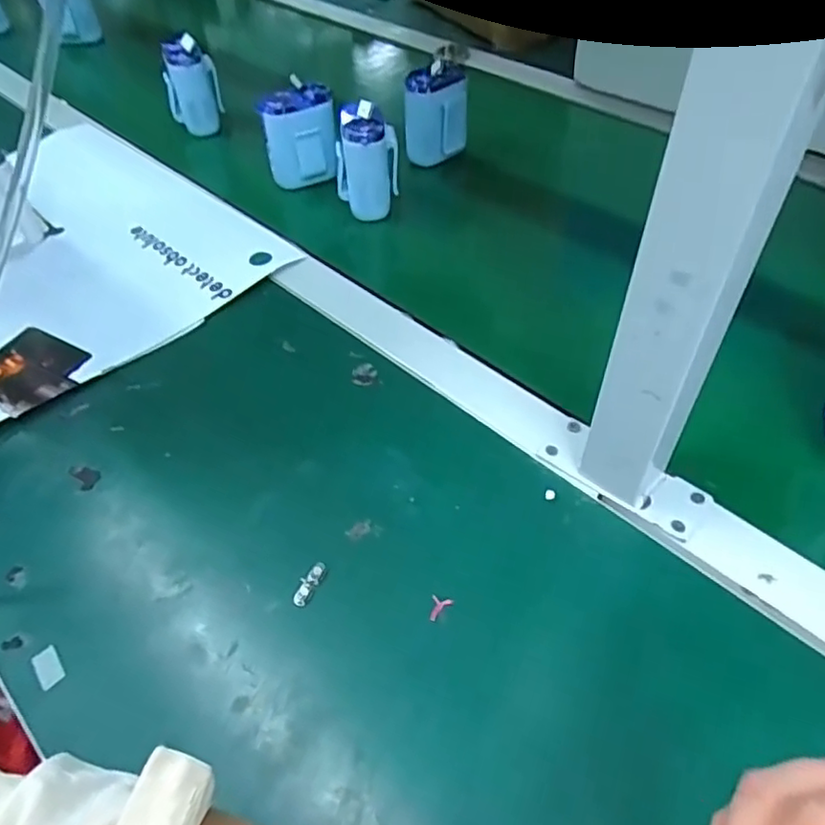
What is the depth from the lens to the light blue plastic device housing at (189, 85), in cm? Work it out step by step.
Opposite edges: (184, 32), (208, 137)
True size parallel to the image plane ≈ 11.6 cm
Size in the image = √((208 − 184)² + (137 − 32)²) = 108 px
Focal length ≈ 630 px
Distance = focal length × true size ÷ size in the image = 630 × 11.6 ÷ 108 = 67.7 cm
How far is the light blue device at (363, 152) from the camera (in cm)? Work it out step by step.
Opposite edges: (365, 99), (367, 222)
True size parallel to the image plane ≈ 10.9 cm
Size in the image = √((367 − 365)² + (222 − 99)²) = 123 px
Distance = focal length × true size ÷ size in the image = 630 × 10.9 ÷ 123 = 55.8 cm
